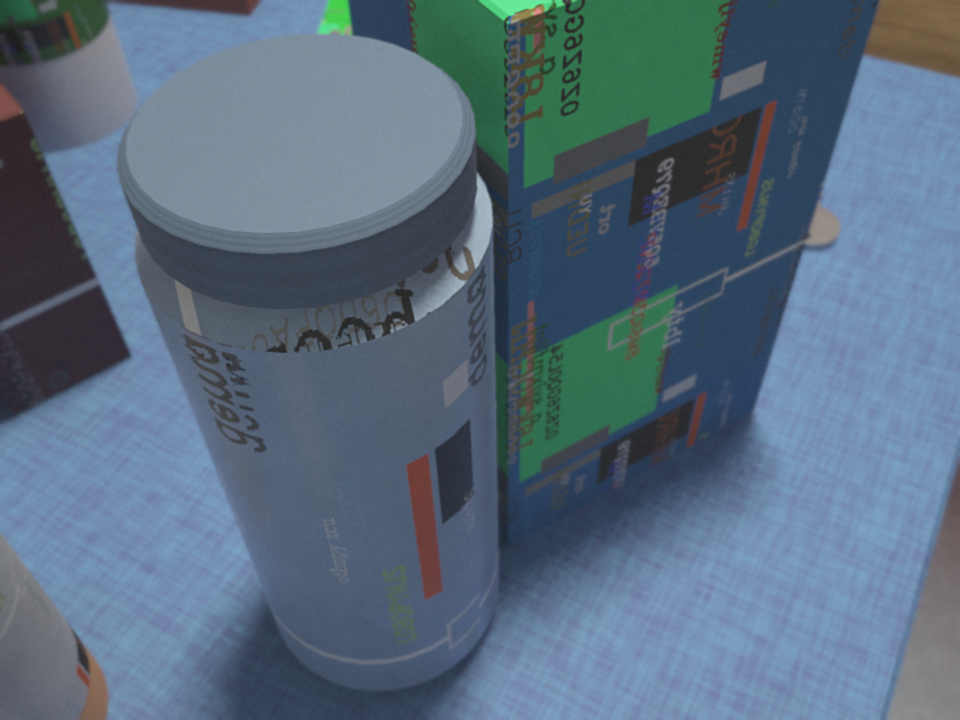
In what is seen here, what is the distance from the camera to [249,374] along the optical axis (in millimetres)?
152

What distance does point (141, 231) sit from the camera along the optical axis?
0.482 ft

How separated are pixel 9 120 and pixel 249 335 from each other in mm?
148

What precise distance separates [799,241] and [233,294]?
0.527ft

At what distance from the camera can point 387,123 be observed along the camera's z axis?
0.15m

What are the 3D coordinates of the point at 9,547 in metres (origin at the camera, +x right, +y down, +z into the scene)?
(-0.100, 0.040, 0.206)

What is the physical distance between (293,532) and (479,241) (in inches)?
2.75

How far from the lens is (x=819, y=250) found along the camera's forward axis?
352 mm

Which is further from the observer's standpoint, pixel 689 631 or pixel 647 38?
pixel 689 631

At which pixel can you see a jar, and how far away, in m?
(333, 336), 0.147 m

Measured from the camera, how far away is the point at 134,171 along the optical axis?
144mm

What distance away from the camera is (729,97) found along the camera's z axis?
0.640 feet

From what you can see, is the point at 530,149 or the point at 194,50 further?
the point at 194,50

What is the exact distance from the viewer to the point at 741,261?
24.0 cm

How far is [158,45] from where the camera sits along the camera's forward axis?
0.45 m

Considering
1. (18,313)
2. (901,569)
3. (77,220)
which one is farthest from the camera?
(77,220)

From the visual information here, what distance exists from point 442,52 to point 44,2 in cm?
25.0

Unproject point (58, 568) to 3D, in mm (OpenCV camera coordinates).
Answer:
(-119, 59, 274)
